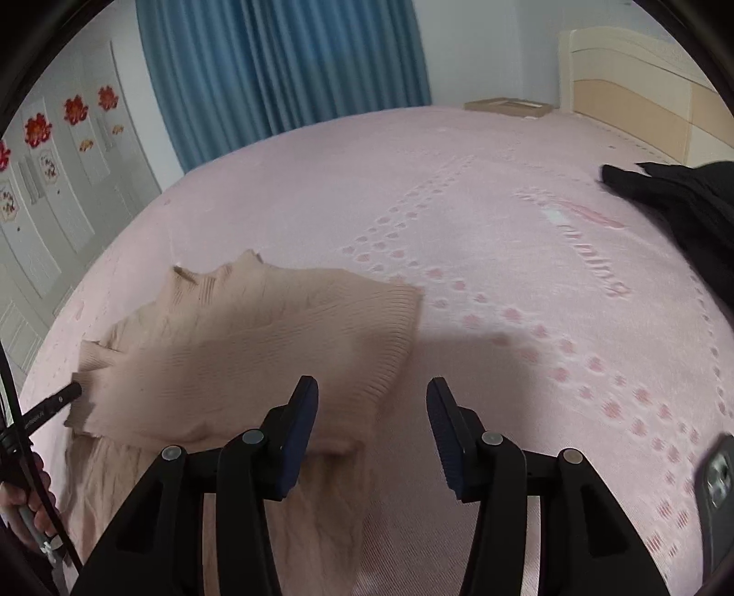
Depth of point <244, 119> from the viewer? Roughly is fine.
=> 1.48 m
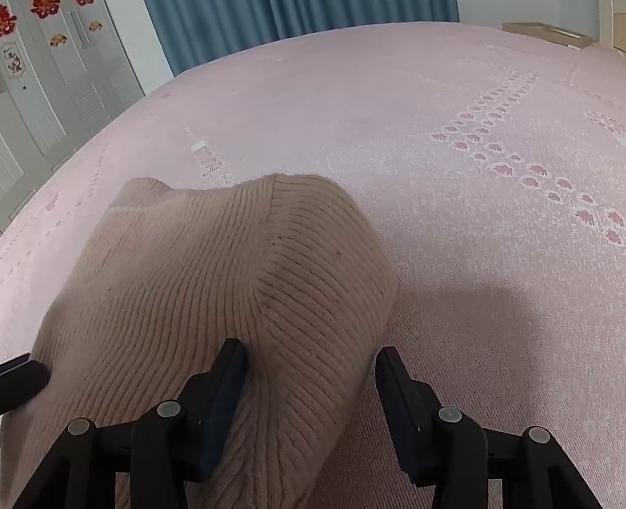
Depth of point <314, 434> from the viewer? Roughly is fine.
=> 0.10 m
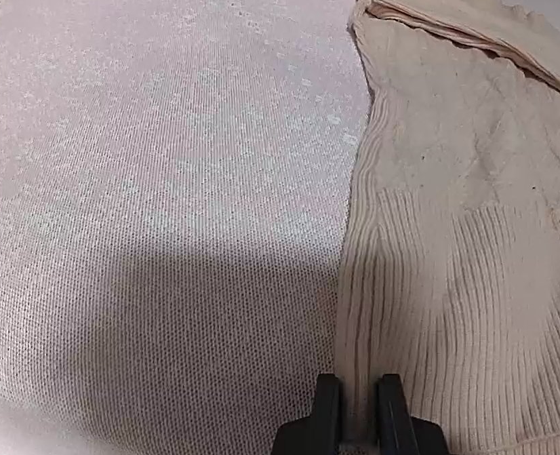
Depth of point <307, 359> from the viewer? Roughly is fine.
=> 0.13 m
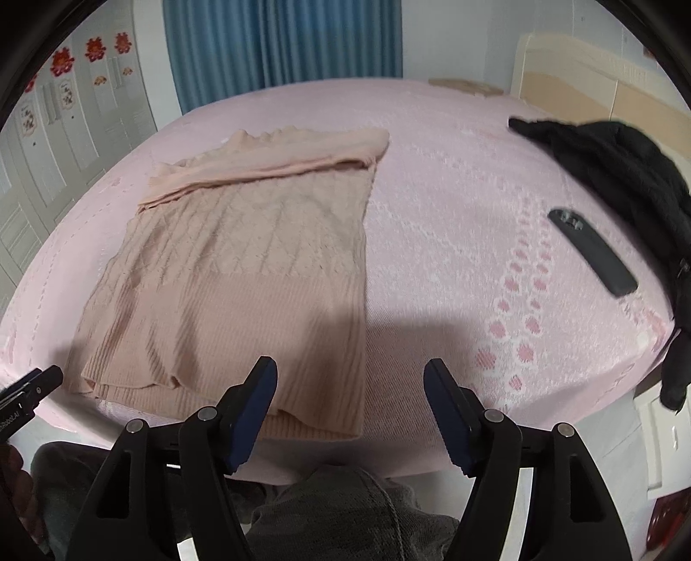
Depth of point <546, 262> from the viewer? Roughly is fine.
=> 0.21 m
